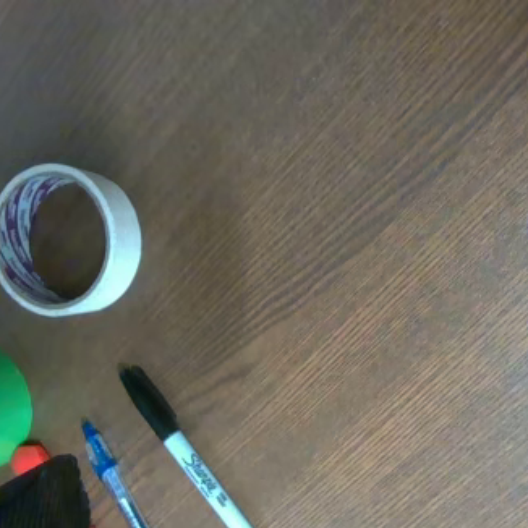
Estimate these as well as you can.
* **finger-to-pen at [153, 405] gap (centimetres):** 25.6
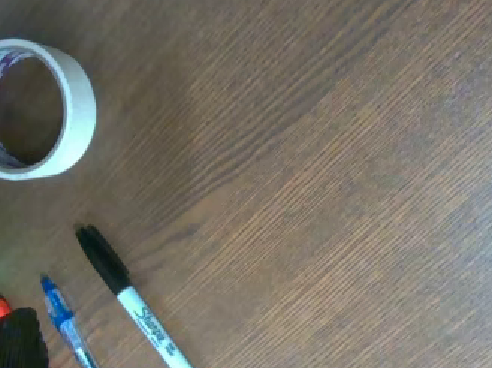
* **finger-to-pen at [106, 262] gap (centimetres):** 25.6
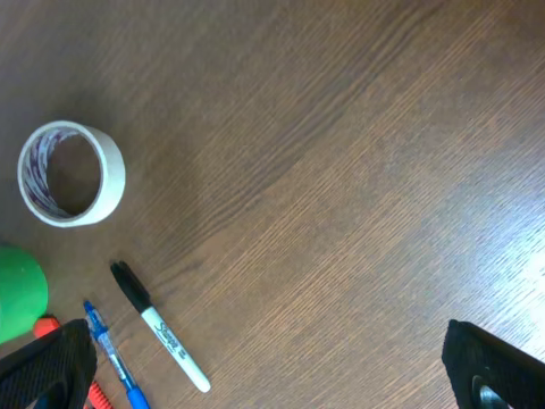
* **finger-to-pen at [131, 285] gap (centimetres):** 26.3
